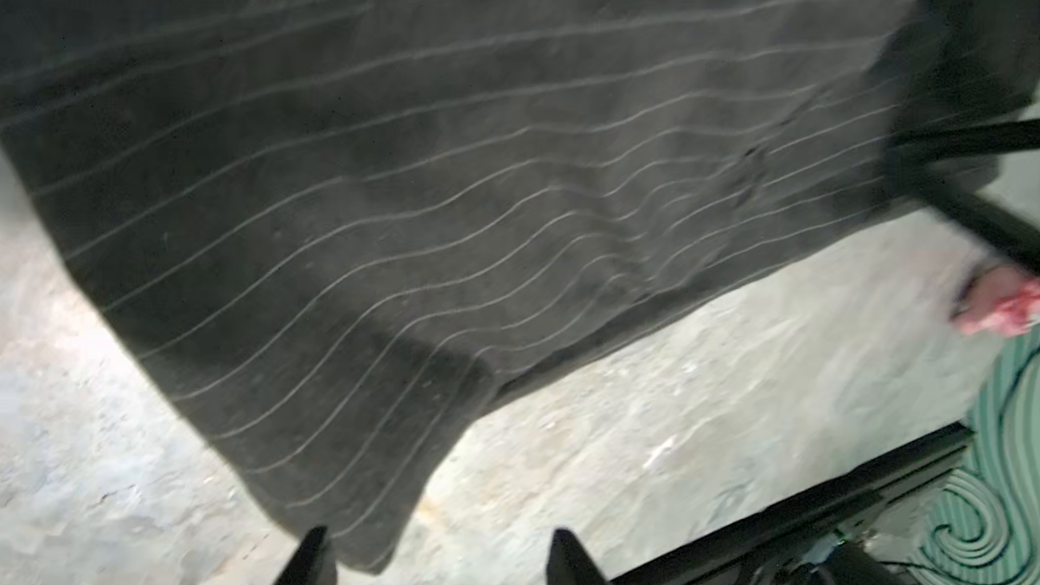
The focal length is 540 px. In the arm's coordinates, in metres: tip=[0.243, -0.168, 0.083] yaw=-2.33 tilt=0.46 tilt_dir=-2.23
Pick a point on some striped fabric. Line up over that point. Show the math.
Striped fabric: at (389, 179)
Where the gripper would land: (347, 384)
Offset right in the picture: about 0.013 m
Offset up in the picture: about 0.047 m
Picture right, in the arm's axes = (cos(yaw), sin(yaw)) = (cos(-2.33), sin(-2.33)) = (-0.688, -0.725)
Picture up, in the arm's axes = (-sin(yaw), cos(yaw)) = (0.725, -0.688)
Move = offset right * picture right + offset up * picture up = 0.013 * (-0.688, -0.725) + 0.047 * (0.725, -0.688) = (0.025, -0.042) m
Goal = tip + move = (0.243, -0.168) + (0.025, -0.042) = (0.268, -0.210) m
Length of the move = sqrt(0.025^2 + (-0.042)^2) = 0.049 m
Lined up before the move (within 0.02 m)? 0.049 >= 0.02, so no
